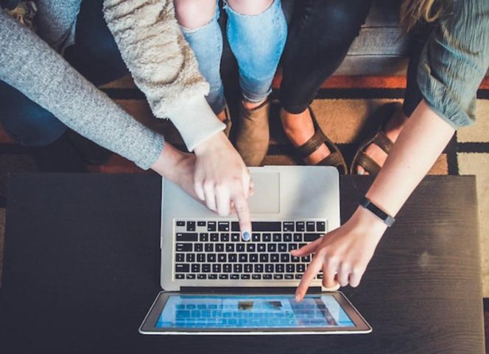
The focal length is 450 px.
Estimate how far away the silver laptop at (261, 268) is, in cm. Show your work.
Endpoints: (138, 328), (371, 328)
True size ≈ 38.4 cm
Size in pixels = 371 - 138 = 233 px
Distance from the camera = focal length × true size / size in pixels = 450 × 38.4 / 233 = 74.2 cm
